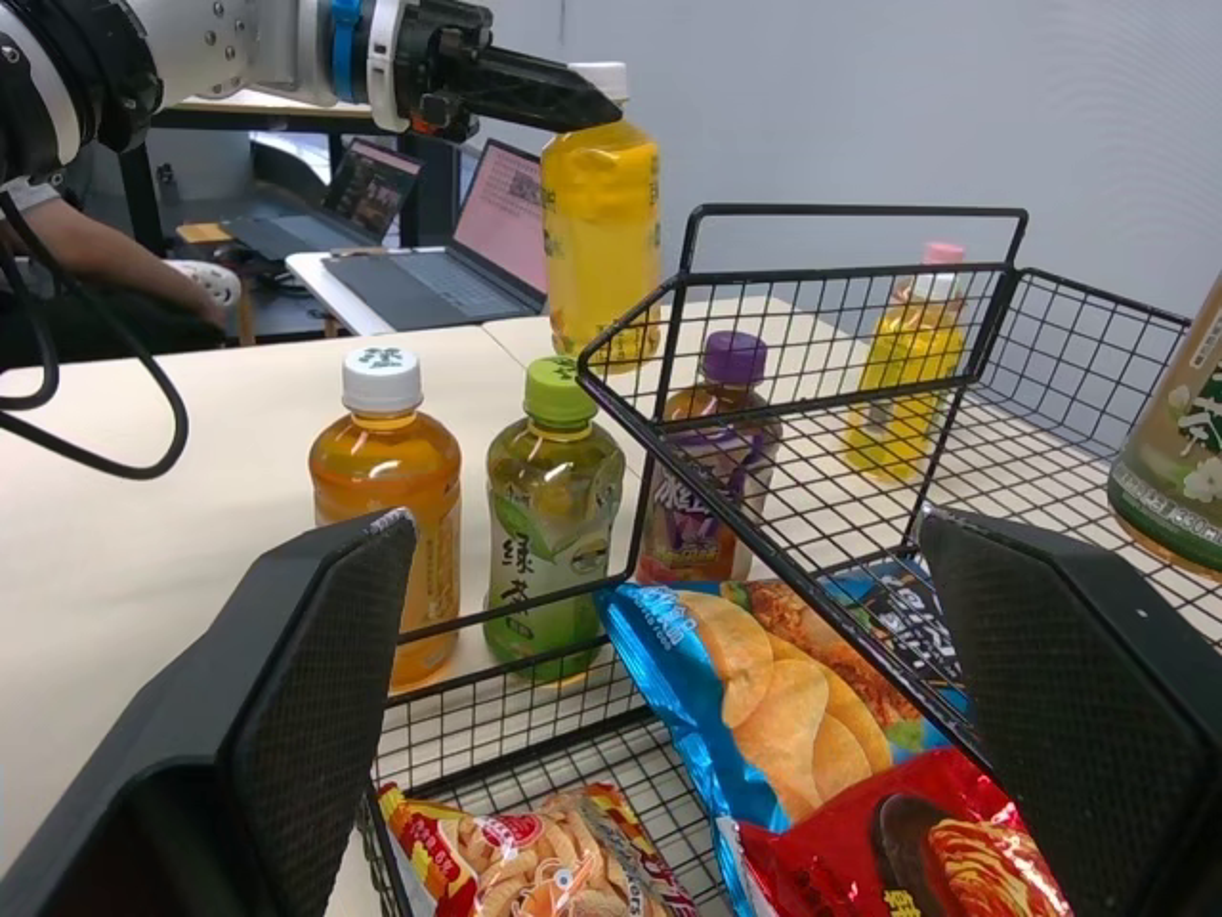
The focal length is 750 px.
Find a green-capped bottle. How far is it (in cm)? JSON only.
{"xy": [554, 463], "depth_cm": 30.1}
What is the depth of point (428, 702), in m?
0.33
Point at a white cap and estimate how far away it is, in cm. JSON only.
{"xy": [379, 373], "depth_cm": 27.6}
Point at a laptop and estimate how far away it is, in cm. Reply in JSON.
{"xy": [489, 276], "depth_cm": 123.0}
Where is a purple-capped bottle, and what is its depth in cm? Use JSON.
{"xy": [690, 545], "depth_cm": 37.0}
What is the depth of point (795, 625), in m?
0.28
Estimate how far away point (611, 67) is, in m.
0.34
